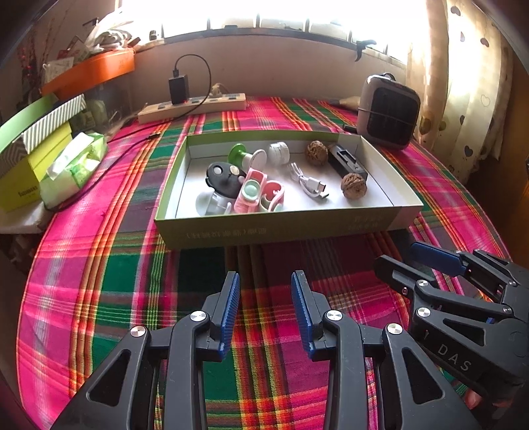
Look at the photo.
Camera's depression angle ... 46 degrees
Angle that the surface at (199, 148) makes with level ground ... 84 degrees
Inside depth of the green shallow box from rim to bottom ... 3.4 centimetres
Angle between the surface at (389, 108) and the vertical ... 7 degrees
